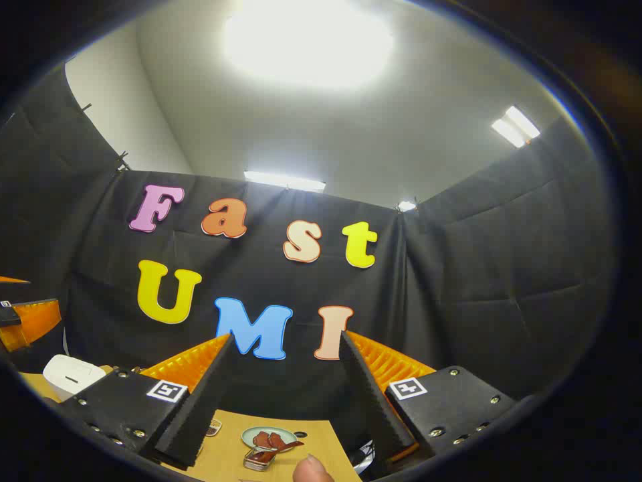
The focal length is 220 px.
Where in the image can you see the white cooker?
(71,376)

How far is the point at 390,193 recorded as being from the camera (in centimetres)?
325.2

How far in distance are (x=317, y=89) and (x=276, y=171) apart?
1.667m

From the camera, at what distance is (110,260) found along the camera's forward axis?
2.221ft

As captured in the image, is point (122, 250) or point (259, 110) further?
point (259, 110)

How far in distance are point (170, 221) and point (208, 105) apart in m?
1.939

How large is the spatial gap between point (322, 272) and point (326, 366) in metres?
0.507

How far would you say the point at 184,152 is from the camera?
2525mm

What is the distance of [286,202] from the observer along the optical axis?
112.9 cm

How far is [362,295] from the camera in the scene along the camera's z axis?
996 millimetres

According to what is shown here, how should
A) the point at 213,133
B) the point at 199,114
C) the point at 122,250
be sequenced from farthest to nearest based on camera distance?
the point at 213,133 > the point at 199,114 > the point at 122,250

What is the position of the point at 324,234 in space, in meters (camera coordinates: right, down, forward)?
(0.016, -0.037, 1.102)

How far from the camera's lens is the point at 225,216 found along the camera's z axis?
97.7cm

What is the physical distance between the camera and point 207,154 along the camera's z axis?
2640 millimetres

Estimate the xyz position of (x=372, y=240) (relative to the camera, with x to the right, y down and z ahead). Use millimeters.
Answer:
(282, -3, 1158)

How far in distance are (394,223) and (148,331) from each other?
1.452 meters

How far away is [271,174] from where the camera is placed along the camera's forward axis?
10.069 ft

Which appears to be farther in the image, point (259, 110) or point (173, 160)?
point (173, 160)
